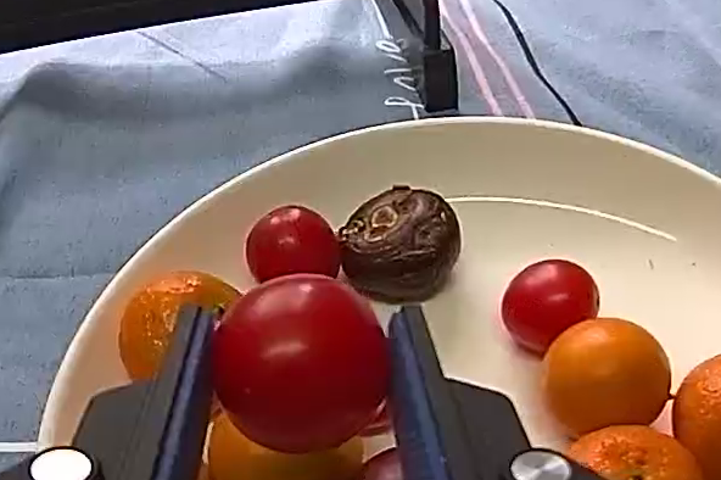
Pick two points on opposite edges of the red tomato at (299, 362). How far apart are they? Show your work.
Physical size ≈ 2.9 cm
Edge pixels: (291, 274), (309, 454)
Size in pixels = √((309 - 291)² + (454 - 274)²) = 181 px
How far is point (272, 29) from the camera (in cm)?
41.9
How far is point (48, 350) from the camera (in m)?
0.255
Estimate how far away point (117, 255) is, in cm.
29.2
